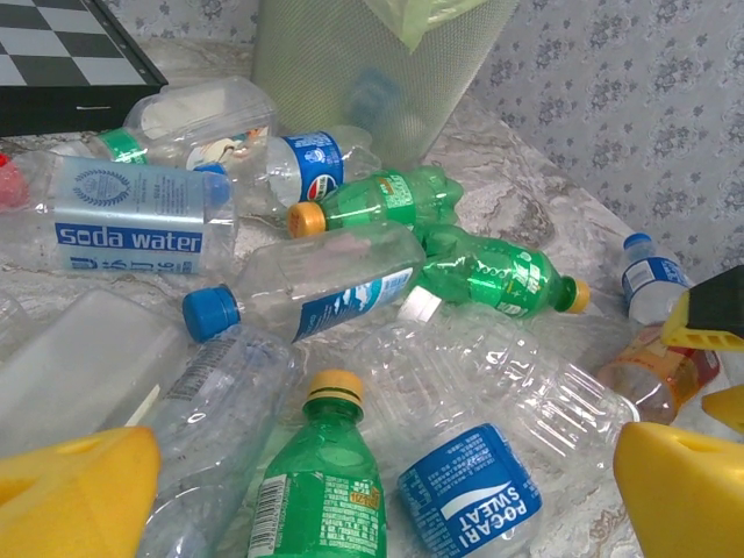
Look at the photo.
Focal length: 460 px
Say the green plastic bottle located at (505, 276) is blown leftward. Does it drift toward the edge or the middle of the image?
The middle.
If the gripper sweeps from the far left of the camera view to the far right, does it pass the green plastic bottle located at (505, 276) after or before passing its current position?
After.
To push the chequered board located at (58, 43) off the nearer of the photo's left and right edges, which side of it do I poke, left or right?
Right.
